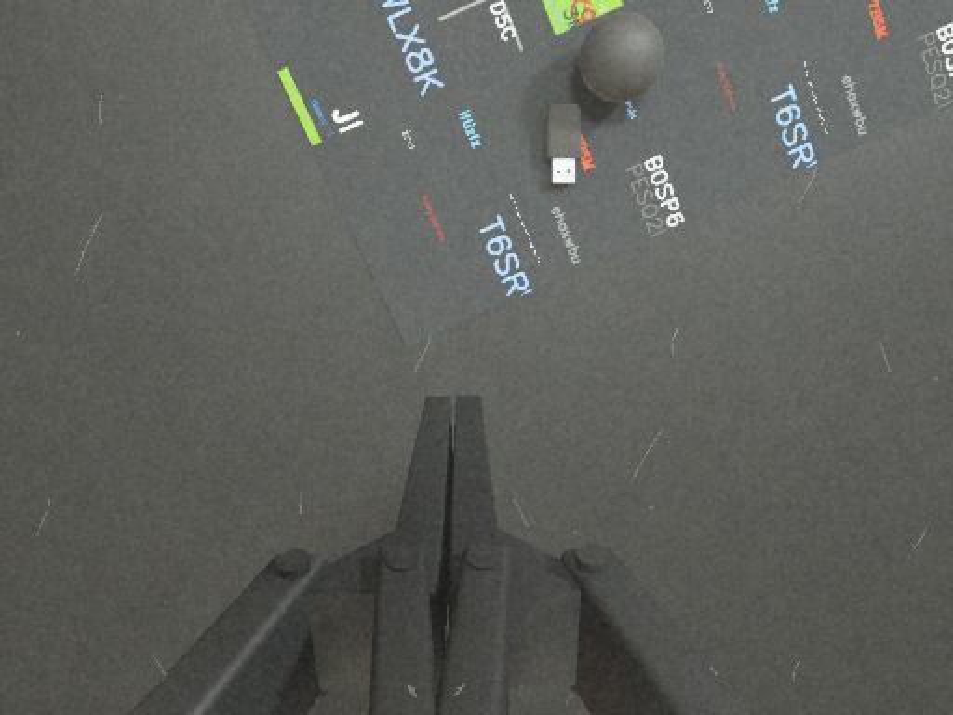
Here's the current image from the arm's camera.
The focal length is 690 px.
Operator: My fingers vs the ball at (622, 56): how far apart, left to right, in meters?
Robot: right by 0.073 m
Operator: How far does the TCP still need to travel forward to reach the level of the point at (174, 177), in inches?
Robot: 8.8 in
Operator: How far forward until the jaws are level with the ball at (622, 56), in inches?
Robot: 8.3 in
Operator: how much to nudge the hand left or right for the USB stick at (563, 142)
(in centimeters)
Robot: right by 5.0 cm
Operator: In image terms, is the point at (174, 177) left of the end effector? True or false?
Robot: true
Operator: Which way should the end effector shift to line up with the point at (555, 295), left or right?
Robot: right
